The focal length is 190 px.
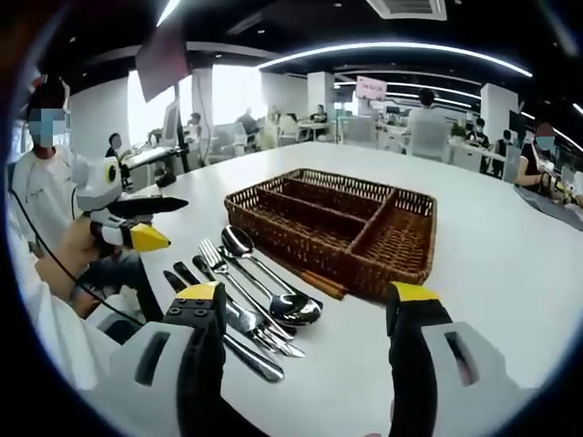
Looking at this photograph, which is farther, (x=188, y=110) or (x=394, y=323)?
(x=188, y=110)

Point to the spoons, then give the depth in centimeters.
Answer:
(295, 310), 16.6 centimeters

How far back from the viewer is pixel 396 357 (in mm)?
61

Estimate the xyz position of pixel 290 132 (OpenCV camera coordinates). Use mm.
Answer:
(-246, -1478, 3731)

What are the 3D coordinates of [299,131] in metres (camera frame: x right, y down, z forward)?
(-0.061, -1.497, 3.733)

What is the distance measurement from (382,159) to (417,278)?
769 millimetres

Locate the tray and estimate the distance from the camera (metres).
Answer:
[400,254], 0.256 metres

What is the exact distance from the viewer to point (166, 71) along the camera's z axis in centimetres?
54.7

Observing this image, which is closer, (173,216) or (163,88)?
(173,216)

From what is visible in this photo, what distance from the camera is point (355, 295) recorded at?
0.670ft

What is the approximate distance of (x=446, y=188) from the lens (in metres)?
0.50

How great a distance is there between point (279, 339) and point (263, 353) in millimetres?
23

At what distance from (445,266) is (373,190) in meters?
0.23

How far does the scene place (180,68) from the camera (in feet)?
1.70

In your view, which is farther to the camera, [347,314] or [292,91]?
[292,91]

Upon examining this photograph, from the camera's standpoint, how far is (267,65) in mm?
4019

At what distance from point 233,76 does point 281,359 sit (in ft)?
16.51

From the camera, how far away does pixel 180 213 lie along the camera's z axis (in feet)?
1.30

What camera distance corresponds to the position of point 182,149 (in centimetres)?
80.1
